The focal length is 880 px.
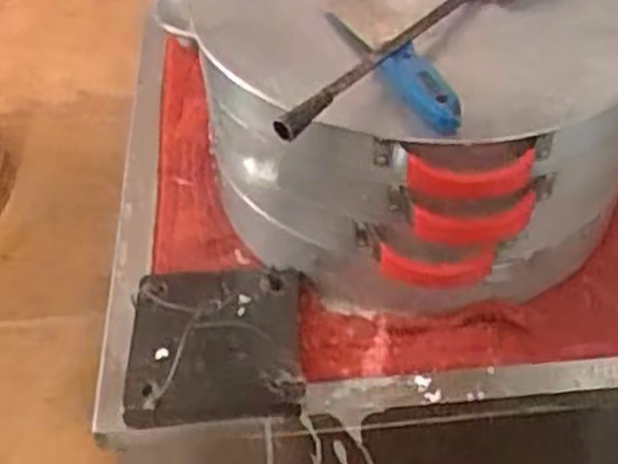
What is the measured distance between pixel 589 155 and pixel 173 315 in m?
0.397

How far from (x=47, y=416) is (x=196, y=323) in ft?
3.159

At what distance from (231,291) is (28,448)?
2.999 ft

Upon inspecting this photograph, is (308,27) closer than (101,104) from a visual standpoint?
Yes

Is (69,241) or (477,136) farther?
(69,241)

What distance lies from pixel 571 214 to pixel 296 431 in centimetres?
32.0

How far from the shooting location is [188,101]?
106.2 cm

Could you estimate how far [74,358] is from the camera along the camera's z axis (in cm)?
172.8

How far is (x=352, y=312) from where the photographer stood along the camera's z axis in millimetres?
857

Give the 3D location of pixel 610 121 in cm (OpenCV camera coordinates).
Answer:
(25.9, -9.4, 73.5)

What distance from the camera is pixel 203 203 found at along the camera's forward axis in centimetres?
95.7

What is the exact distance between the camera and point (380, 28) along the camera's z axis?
2.662 feet

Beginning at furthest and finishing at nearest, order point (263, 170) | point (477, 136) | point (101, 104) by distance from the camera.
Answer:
point (101, 104) → point (263, 170) → point (477, 136)

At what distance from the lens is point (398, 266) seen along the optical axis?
748 mm

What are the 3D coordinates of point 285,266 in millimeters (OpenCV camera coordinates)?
(-23, 34, 871)

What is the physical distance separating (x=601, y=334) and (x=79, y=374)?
1136mm

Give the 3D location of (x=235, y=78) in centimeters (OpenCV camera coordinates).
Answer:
(-6.2, -13.1, 75.4)

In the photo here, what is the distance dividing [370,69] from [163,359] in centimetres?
31.2

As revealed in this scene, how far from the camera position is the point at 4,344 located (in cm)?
174.9

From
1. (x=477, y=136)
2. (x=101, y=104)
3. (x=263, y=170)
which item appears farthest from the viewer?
(x=101, y=104)

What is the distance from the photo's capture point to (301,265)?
0.867 m

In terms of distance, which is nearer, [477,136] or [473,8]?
[477,136]

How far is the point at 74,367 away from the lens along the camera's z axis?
1.716 m
